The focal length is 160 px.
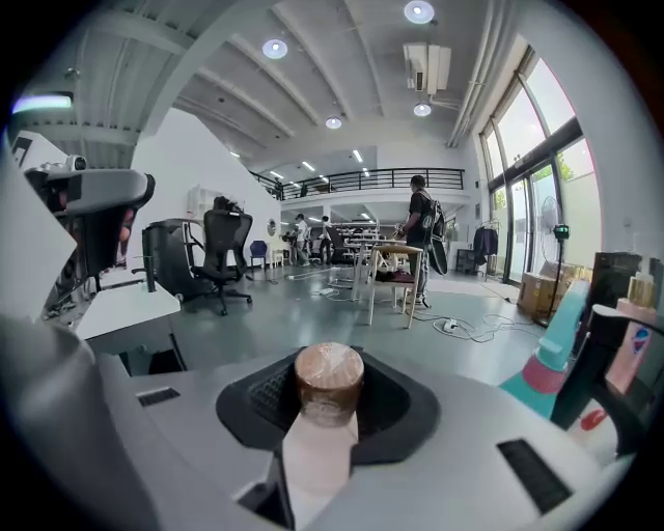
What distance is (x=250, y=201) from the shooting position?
3.80 meters

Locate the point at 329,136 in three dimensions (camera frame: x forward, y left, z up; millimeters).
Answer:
(5290, 139, 5433)

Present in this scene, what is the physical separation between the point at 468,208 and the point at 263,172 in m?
9.02

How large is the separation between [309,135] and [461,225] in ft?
23.44

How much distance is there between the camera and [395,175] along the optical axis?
202.49 inches

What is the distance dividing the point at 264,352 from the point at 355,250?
2023 mm

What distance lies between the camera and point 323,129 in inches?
205.62

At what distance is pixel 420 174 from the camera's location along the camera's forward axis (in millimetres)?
4810

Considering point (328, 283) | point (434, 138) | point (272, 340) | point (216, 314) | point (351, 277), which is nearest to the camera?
point (272, 340)

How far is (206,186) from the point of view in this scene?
2561mm

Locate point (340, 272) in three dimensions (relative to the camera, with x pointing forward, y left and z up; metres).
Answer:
(3.991, -0.206, -0.103)

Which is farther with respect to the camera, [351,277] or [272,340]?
[351,277]

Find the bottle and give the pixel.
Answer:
(323, 437)

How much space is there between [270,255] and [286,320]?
345.5 centimetres

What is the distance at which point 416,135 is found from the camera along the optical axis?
442.1 centimetres

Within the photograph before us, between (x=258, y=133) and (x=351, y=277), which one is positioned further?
(x=258, y=133)

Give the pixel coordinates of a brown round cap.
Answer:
[329, 376]

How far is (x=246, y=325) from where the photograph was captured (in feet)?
4.03

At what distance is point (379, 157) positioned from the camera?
5.13 m
